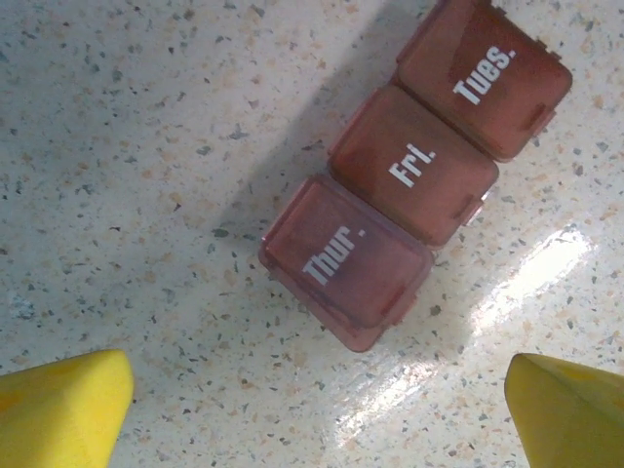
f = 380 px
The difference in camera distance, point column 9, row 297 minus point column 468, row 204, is 28 mm.
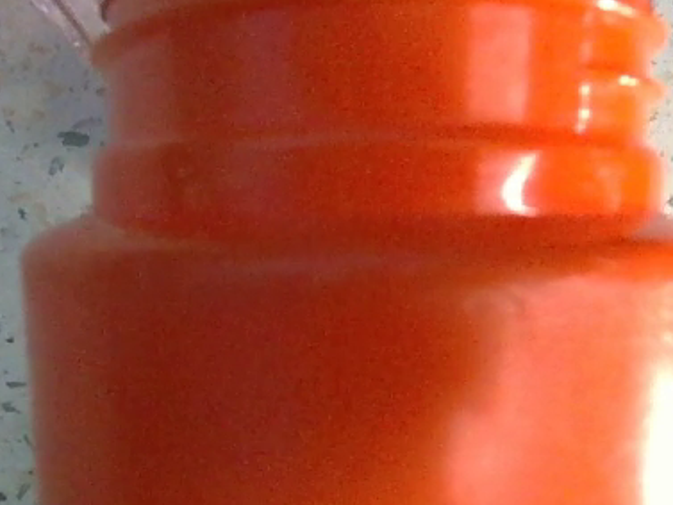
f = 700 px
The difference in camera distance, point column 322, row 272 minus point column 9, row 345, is -78 mm.
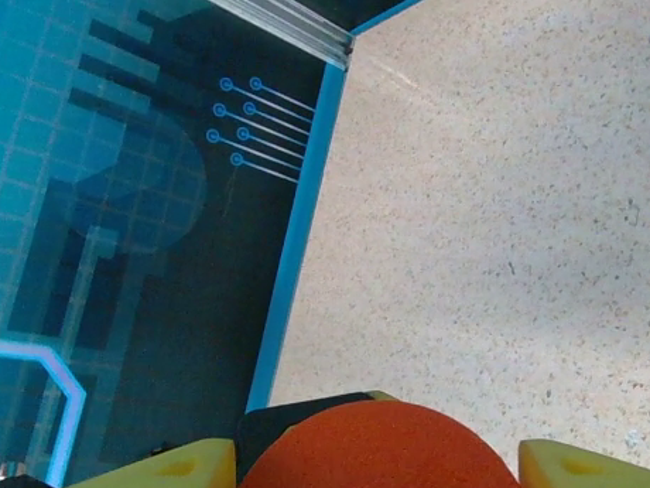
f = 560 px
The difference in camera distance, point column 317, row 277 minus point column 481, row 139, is 182 mm.
